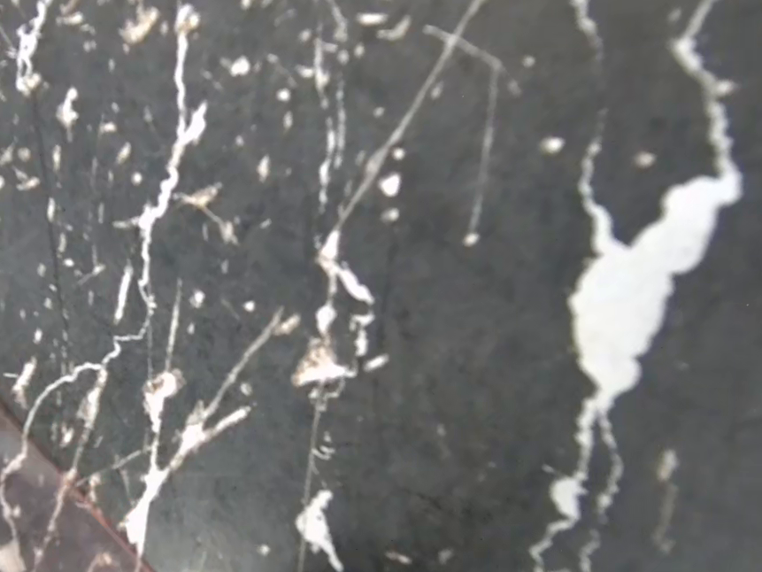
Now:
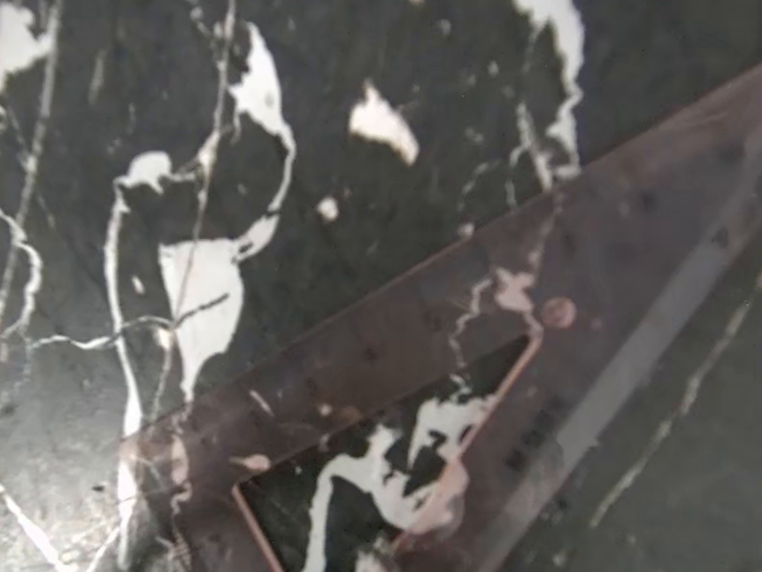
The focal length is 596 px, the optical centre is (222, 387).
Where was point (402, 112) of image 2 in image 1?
out of view
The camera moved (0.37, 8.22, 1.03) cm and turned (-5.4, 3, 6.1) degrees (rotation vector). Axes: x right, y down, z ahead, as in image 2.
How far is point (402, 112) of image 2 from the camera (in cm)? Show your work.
Same point in image 1: out of view, so can't triangulate
Estimated depth: about 8.6 cm
